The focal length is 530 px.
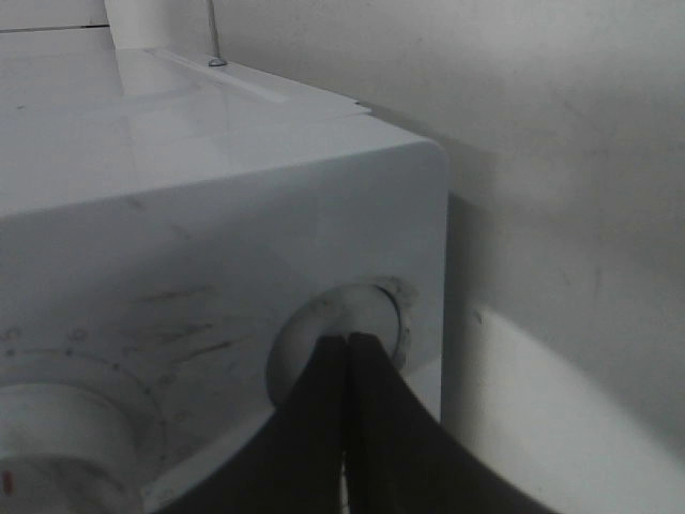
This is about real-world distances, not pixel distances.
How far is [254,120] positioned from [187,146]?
0.03 metres

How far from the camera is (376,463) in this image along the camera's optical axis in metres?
0.07

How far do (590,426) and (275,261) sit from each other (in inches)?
3.13

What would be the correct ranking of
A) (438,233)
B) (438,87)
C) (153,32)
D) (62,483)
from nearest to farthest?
1. (62,483)
2. (438,233)
3. (438,87)
4. (153,32)

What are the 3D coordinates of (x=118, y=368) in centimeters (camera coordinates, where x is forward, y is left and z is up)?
(9.6, 4.0, -2.3)

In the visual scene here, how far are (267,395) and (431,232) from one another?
0.165 feet

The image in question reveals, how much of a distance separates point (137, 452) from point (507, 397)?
93mm

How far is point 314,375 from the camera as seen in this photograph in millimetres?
96

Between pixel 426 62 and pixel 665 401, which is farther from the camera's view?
pixel 426 62

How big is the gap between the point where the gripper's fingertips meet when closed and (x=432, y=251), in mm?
35

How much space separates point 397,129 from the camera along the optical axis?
4.81 inches

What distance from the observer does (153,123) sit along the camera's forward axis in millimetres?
132

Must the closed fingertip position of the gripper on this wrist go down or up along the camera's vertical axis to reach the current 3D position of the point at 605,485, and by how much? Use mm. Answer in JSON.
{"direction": "down", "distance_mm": 24}

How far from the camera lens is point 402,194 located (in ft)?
0.37

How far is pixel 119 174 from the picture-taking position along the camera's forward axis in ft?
0.31

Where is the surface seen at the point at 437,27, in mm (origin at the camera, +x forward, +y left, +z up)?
(137, -24, 53)

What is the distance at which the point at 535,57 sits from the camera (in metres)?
0.11

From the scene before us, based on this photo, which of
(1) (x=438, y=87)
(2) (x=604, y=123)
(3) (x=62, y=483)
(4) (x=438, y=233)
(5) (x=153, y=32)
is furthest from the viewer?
(5) (x=153, y=32)

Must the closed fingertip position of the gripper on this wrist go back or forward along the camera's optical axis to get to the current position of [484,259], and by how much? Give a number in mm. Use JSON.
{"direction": "forward", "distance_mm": 20}

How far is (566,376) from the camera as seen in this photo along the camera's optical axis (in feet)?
0.40

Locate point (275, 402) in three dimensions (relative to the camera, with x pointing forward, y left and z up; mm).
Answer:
(115, 14, -35)

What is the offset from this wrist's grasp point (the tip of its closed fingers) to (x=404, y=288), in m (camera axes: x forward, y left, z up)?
(0.001, -0.014, 0.020)

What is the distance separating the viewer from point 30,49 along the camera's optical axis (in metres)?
0.74

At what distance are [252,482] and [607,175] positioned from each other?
8.3cm

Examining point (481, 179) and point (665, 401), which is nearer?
point (665, 401)

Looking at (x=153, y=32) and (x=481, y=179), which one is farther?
(x=153, y=32)

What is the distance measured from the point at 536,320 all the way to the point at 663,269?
3.6 centimetres
